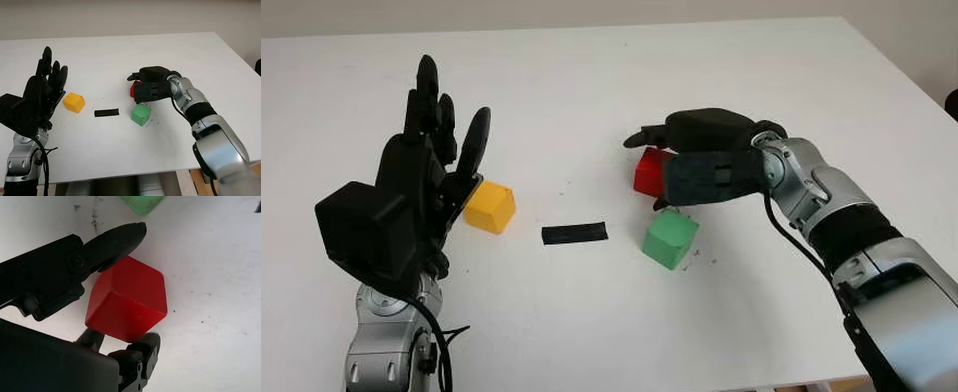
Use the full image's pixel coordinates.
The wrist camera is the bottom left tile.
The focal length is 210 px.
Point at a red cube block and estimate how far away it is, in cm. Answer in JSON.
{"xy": [127, 304], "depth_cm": 14.1}
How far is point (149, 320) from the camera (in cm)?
15.1
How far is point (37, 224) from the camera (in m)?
0.16
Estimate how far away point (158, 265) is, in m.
0.17
